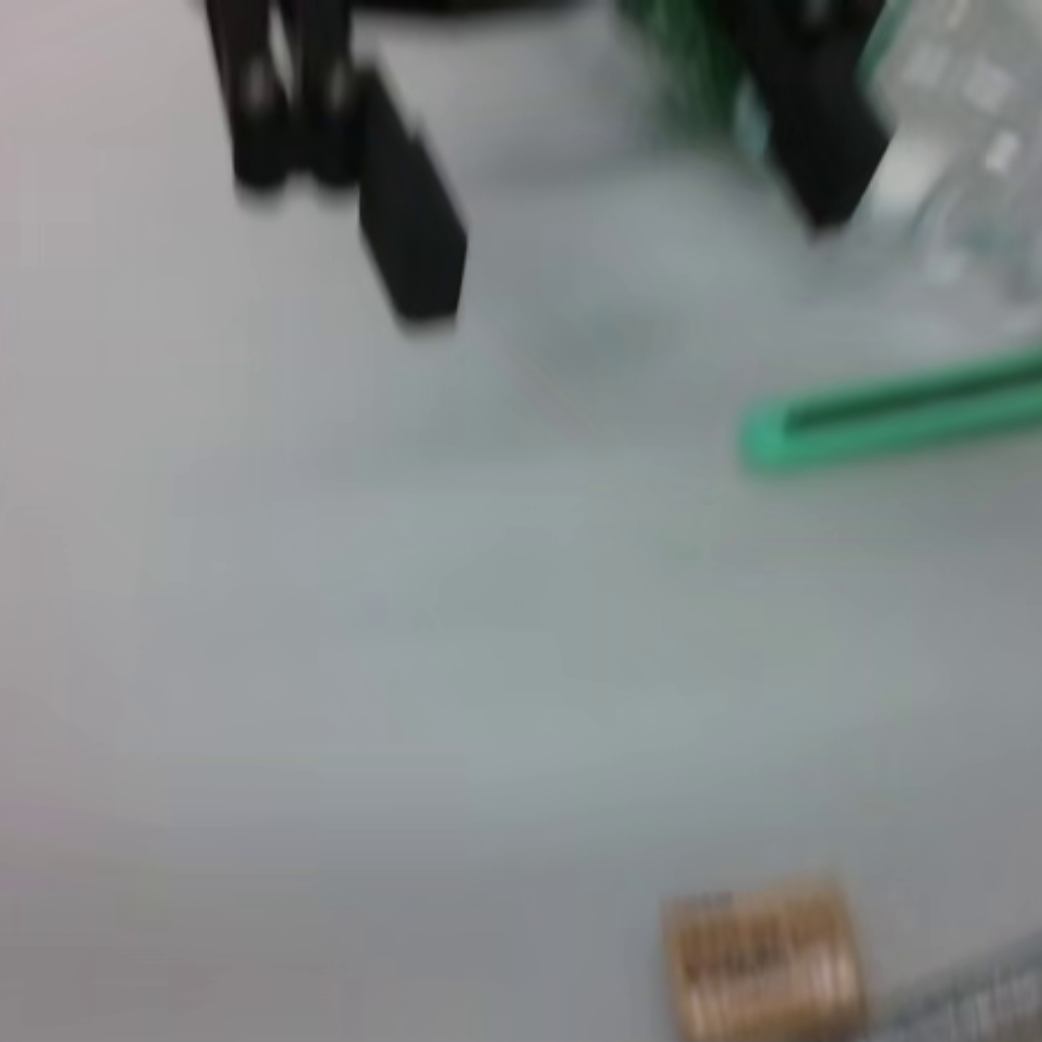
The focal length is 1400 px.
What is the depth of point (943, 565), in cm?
28.9
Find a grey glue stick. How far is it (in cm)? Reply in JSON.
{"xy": [987, 1001], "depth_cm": 23.7}
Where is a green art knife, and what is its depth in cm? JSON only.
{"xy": [1022, 395], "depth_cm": 29.8}
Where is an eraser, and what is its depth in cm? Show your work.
Location: (760, 961)
Edge pixels: (670, 985), (857, 953)
Size in the image = √((857 - 670)² + (985 - 953)²) = 190 px
Actual size ≈ 3.2 cm
Depth = focal length × actual size / size in the image = 1400 × 3.2 / 190 = 23.6 cm
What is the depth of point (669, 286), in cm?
33.8
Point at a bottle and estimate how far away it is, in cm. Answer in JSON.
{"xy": [987, 128], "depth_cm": 29.9}
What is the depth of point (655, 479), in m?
0.308
